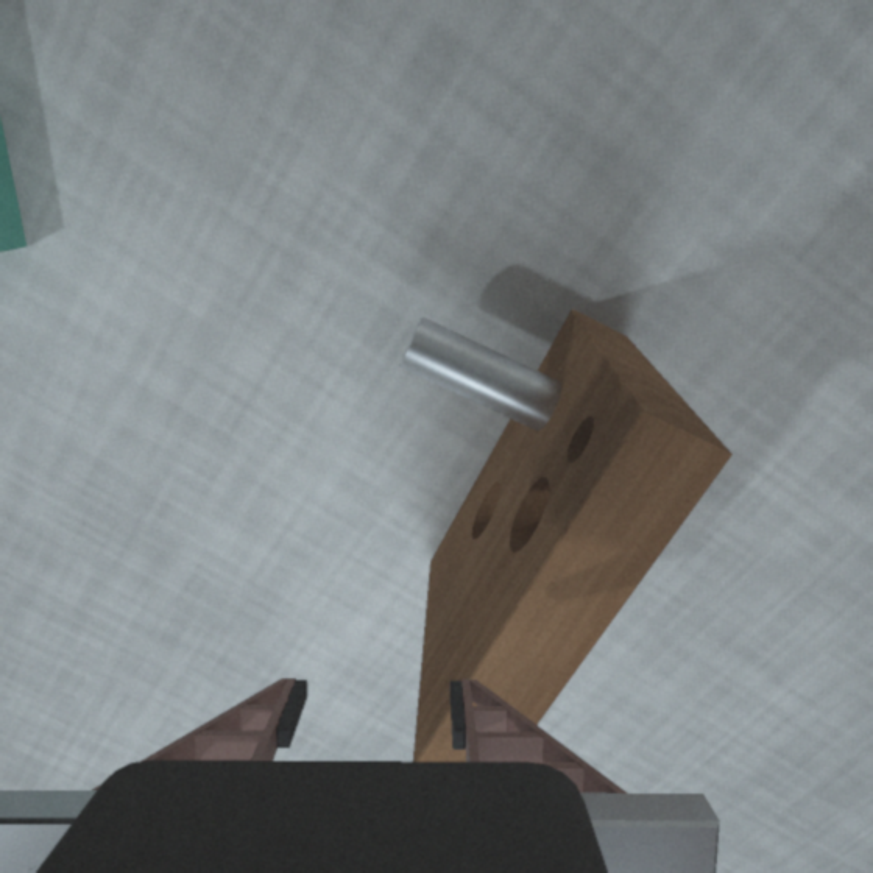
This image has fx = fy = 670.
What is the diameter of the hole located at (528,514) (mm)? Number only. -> 22
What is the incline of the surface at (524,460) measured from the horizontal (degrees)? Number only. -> 90
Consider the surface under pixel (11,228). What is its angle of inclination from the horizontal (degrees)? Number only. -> 90
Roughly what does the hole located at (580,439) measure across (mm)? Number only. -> 13
